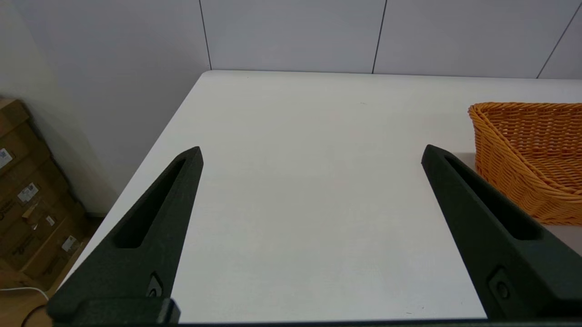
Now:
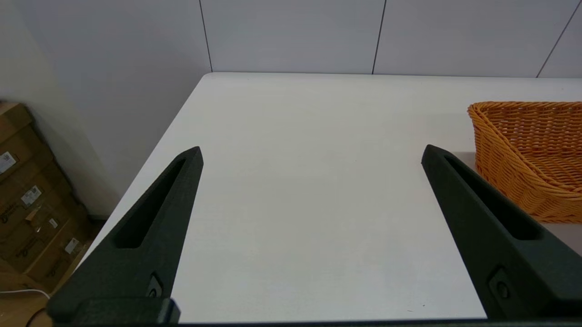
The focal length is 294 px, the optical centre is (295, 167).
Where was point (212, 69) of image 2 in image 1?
[211, 67]
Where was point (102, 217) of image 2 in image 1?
[100, 214]
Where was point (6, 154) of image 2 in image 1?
[3, 151]
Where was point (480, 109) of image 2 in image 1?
[480, 109]
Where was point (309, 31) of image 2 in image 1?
[310, 30]
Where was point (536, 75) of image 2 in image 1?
[537, 76]
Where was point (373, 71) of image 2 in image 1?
[373, 71]
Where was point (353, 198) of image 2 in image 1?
[353, 198]
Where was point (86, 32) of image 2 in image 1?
[84, 28]
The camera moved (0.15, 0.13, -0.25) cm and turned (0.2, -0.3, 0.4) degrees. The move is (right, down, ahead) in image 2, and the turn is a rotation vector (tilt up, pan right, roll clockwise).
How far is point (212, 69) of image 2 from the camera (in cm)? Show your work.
In image 1: (211, 67)
Lens distortion: small
Corrected for the turn = (211, 67) rotated by (-0.2, 0.3, -0.4) degrees = (212, 69)
Disparity in x = 212 − 212 = 0 px, too small to triangulate
Depth ≈ 71.4 cm
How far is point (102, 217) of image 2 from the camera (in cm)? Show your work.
In image 1: (100, 214)
Lens distortion: small
Corrected for the turn = (100, 214) rotated by (-0.2, 0.3, -0.4) degrees = (102, 216)
Disparity in y = 216 − 217 = -1 px, too small to triangulate
Depth ≈ 116.1 cm
